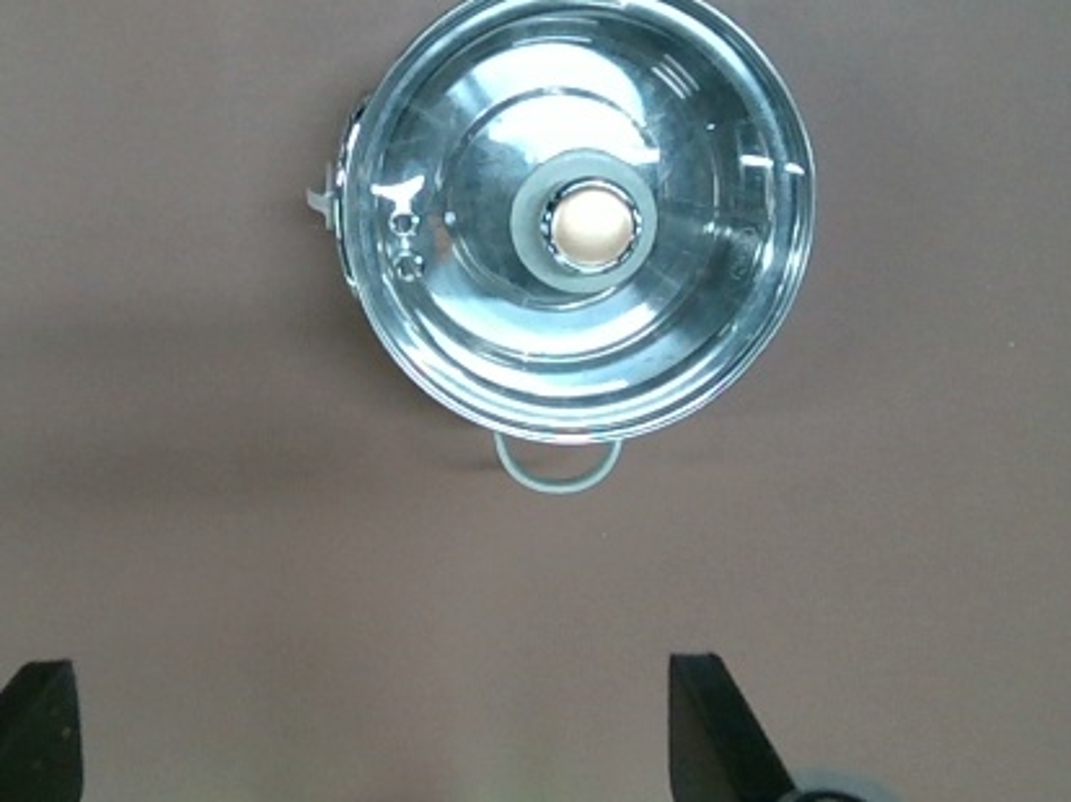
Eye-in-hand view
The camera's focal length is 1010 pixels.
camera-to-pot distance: 46.4 cm
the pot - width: 24.4 cm
